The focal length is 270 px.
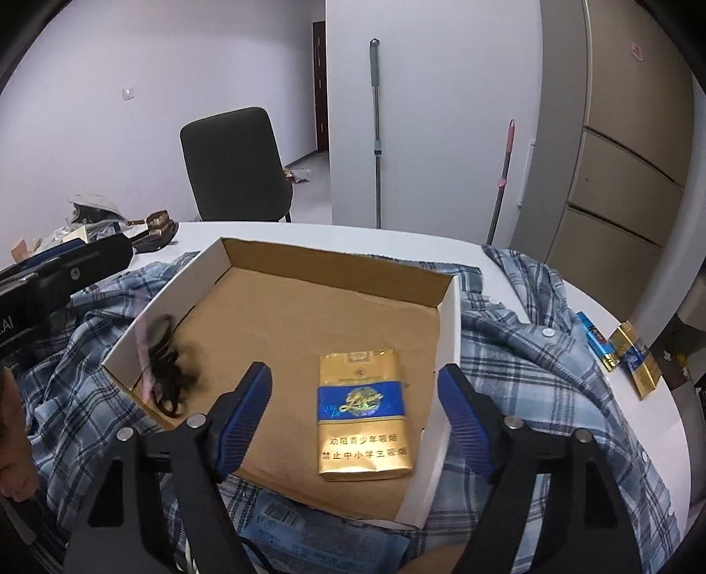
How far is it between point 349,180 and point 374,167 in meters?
0.146

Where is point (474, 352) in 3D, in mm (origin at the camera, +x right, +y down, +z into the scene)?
(93, 43, 187)

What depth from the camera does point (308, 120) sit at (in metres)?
3.217

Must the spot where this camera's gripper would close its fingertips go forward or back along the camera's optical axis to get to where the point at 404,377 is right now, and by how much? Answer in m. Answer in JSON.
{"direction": "forward", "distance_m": 0.058}

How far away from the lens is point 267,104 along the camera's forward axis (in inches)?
90.39

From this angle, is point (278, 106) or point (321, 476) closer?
point (321, 476)

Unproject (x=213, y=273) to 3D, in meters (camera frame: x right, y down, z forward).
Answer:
(-0.145, -0.022, 0.260)

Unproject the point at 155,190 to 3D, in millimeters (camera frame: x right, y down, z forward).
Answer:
(-1365, -733, 1426)

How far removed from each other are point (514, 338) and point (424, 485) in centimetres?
12.8

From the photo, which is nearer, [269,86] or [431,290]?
[431,290]

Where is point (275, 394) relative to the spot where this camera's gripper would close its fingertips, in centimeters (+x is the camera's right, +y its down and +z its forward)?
(-5.5, 3.4, 4.8)

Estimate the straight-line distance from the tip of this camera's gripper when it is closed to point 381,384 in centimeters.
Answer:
4.2

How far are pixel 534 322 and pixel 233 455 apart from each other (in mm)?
271

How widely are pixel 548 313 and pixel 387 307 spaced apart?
16.3 centimetres

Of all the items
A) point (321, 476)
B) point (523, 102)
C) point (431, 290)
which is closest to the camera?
point (321, 476)

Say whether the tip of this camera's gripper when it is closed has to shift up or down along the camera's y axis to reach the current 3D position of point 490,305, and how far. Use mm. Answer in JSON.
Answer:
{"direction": "up", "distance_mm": 26}

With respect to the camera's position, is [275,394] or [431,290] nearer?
[275,394]

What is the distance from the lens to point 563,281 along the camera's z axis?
0.924ft

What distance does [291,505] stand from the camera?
108 millimetres

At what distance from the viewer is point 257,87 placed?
203.5 cm

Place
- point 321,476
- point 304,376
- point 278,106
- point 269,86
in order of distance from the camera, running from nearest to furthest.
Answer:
point 321,476 < point 304,376 < point 269,86 < point 278,106

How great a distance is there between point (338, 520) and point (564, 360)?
0.185m

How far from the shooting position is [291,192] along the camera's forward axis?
1.180 meters

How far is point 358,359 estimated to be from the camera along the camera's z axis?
0.180m

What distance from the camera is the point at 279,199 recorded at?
1.096m

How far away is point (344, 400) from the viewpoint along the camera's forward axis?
15.7 cm

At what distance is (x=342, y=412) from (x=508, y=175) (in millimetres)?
1267
